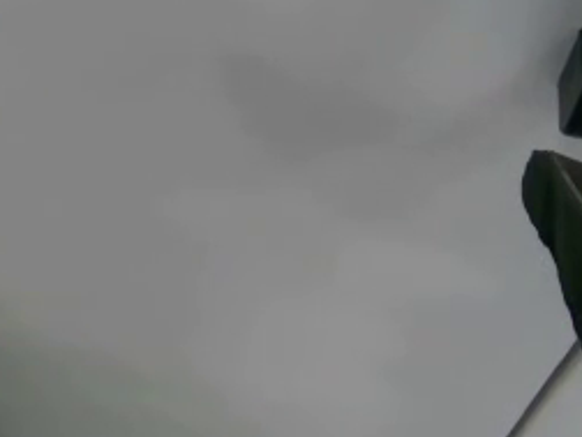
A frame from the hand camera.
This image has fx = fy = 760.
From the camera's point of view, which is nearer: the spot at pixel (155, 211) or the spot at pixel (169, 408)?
The spot at pixel (155, 211)

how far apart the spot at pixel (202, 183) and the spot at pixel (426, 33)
About 11.0cm

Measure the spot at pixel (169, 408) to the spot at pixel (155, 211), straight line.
About 18.0cm

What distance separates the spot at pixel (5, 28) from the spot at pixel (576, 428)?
About 27.9cm

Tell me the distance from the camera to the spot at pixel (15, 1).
About 24.1cm

